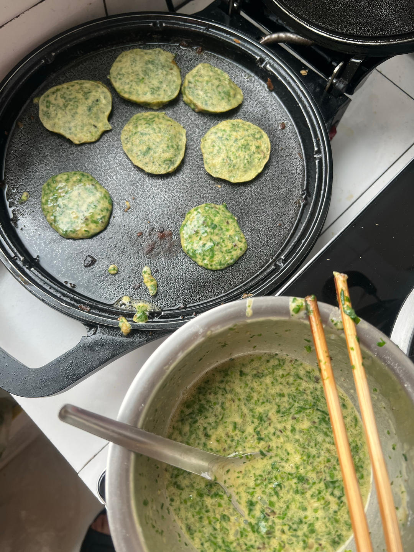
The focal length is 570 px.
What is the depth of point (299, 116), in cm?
53.8
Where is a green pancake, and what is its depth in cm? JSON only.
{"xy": [76, 110], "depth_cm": 53.3}
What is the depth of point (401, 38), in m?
0.437
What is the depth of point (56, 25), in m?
0.526
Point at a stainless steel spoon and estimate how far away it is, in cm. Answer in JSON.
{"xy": [158, 447], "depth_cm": 36.2}
